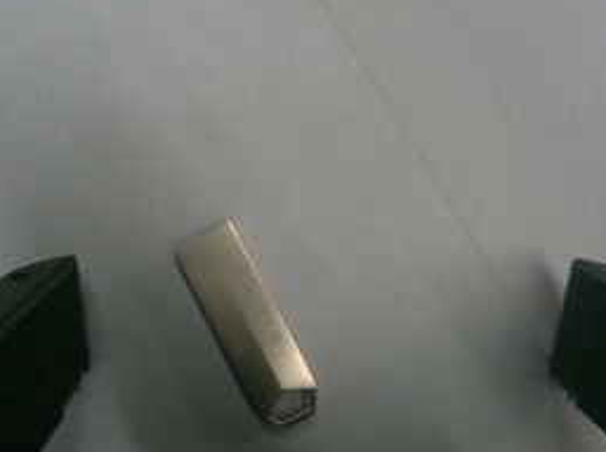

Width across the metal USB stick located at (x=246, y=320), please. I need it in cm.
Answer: 1.3
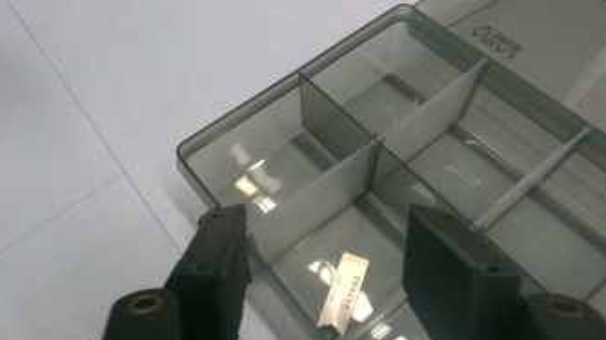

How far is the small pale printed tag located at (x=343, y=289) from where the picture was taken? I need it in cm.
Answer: 16.8
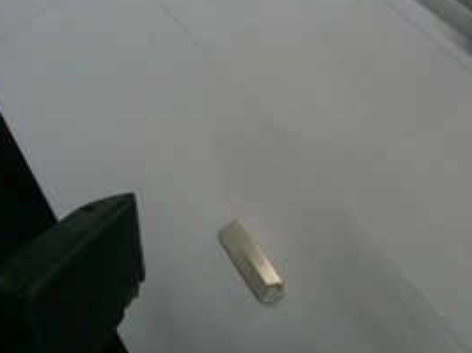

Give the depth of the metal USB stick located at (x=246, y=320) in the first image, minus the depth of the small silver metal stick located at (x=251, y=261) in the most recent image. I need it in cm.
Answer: -6.9
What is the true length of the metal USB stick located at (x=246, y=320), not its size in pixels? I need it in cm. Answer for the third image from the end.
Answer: 4.0
